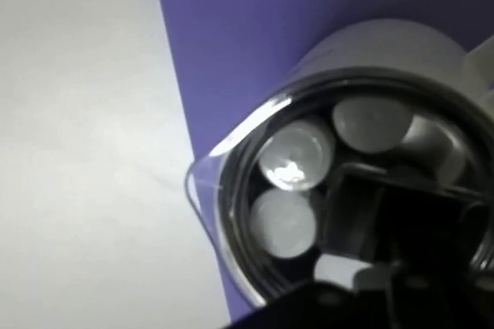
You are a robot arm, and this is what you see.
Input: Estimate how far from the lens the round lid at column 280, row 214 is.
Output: Approximately 7.2 in.
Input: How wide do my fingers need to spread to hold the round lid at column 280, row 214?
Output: Approximately 0.8 in.
